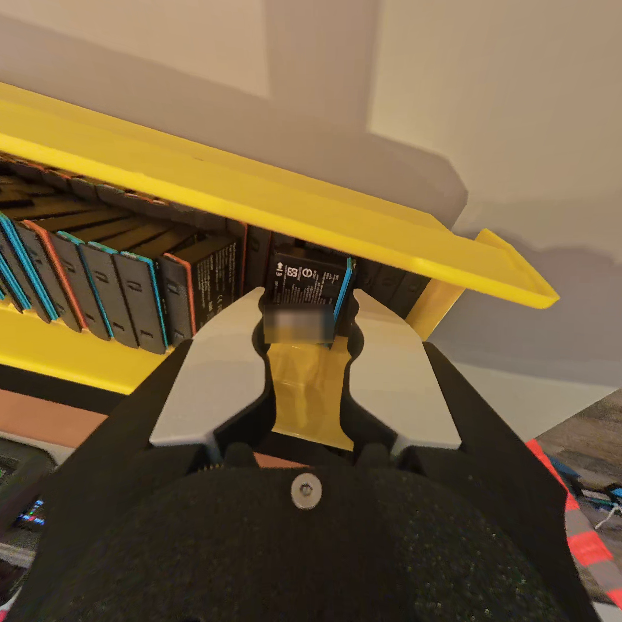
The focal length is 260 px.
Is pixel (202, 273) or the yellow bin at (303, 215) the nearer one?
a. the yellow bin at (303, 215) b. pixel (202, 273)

a

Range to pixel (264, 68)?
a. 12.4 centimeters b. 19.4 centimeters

a

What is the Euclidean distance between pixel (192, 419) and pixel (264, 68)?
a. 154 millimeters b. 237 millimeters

a

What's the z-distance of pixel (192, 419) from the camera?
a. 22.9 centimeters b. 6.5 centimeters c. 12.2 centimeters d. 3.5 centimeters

b

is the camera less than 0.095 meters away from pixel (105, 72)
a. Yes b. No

b

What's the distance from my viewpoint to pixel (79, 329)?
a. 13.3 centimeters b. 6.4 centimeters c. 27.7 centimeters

a

